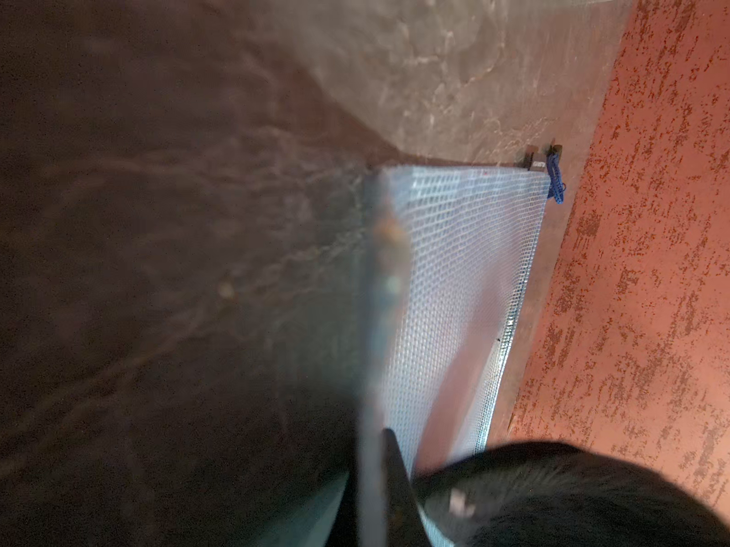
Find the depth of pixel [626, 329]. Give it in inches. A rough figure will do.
20in.
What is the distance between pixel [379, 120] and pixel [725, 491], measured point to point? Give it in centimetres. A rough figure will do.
78cm.
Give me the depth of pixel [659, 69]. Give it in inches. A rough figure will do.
17in.
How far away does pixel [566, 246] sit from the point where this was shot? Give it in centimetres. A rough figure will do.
54cm.
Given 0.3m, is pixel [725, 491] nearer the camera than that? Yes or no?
No.
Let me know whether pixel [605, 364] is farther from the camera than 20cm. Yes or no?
Yes.
